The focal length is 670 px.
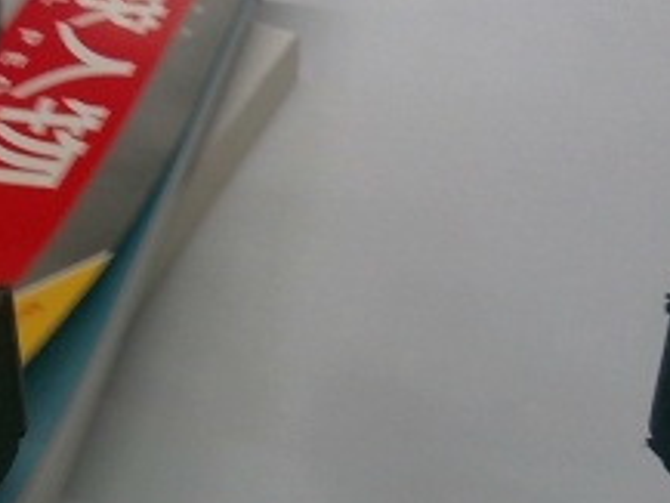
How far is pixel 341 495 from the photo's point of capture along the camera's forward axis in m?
0.14

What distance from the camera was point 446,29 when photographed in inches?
9.63

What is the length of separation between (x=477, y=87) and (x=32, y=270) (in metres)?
0.16

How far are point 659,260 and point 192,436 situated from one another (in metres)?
0.13

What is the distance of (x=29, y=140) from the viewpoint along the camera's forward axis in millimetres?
158

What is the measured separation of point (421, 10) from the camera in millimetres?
250

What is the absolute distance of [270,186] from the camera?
200 millimetres

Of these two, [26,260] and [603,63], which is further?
[603,63]

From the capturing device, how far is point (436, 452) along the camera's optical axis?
152 millimetres

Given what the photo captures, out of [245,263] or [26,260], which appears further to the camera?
[245,263]

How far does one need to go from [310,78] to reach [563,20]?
3.72 inches

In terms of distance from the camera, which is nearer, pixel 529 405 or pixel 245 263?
pixel 529 405

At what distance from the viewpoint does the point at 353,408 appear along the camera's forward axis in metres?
0.16

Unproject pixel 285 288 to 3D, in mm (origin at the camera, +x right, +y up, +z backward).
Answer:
(-14, -10, -178)

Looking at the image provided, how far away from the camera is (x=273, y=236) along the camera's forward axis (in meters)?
0.19

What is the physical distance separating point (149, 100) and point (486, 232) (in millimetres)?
98

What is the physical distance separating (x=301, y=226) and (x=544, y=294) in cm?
6.8

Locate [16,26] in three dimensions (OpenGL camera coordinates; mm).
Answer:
(-91, 65, -186)

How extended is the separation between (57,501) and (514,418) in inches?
4.11

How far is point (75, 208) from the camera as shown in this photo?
5.62 inches

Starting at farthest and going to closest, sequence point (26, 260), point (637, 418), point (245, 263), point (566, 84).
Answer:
point (566, 84) → point (245, 263) → point (637, 418) → point (26, 260)

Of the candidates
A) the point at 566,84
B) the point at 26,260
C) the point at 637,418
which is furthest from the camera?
the point at 566,84

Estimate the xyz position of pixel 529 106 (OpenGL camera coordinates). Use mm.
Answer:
(62, 46, -222)
